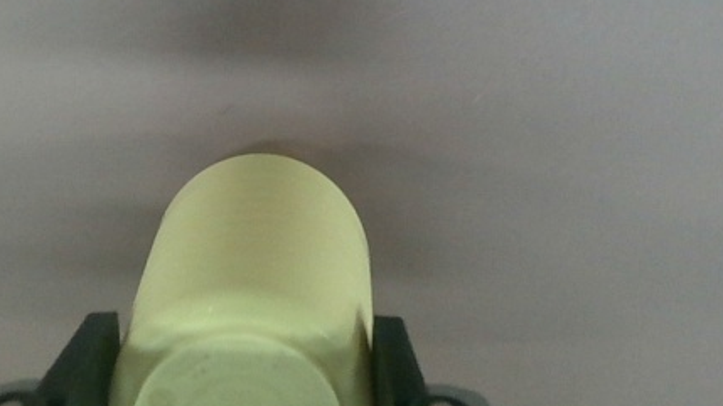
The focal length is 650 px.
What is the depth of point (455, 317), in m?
0.256
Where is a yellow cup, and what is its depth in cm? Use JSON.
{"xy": [241, 381], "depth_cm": 13.2}
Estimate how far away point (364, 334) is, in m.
0.148
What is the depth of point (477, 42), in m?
0.234
